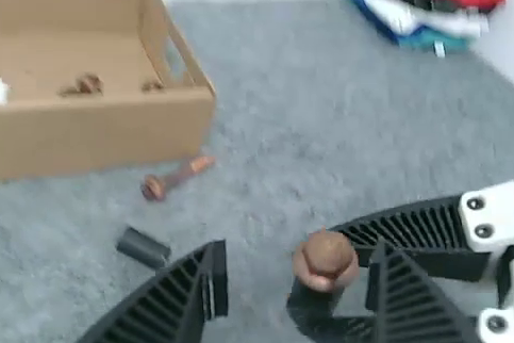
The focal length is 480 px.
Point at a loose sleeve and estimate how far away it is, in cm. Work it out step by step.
Position in the image: (143, 245)
Endpoints: (137, 260), (150, 237)
Size in the image = √((150 − 137)² + (260 − 237)²) = 26 px
True size ≈ 1.5 cm
Depth = focal length × true size ÷ size in the image = 480 × 1.5 ÷ 26 = 27.7 cm
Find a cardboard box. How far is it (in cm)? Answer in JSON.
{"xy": [66, 135], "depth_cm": 30.4}
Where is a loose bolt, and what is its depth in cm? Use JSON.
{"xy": [176, 178], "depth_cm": 33.4}
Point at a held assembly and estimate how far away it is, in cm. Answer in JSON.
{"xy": [322, 257], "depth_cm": 14.0}
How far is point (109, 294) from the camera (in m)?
0.271
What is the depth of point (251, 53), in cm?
45.0
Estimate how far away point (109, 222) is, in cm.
29.4
